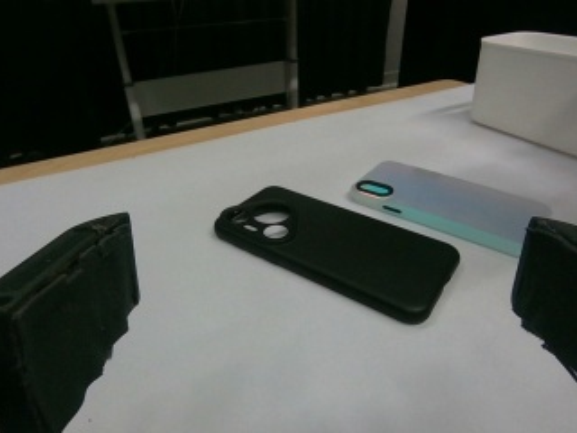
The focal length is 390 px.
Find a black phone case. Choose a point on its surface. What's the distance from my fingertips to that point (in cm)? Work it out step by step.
Where the fingertips would meet: pixel (321, 243), depth ≈ 11.4 cm
Black phone case: pixel (384, 266), depth ≈ 24.8 cm
Ahead = object depth - fingertip depth = 24.8 - 11.4 = 13.4 cm
Right of the fingertips ≈ 5.1 cm
Down from the fingertips ≈ 2.3 cm
Straight-line distance = √(ahead² + right² + down²) = √(13.4² + 5.1² + 2.3²) = 14.5 cm
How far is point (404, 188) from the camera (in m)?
0.333
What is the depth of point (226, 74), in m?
1.787
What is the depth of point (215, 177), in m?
0.375
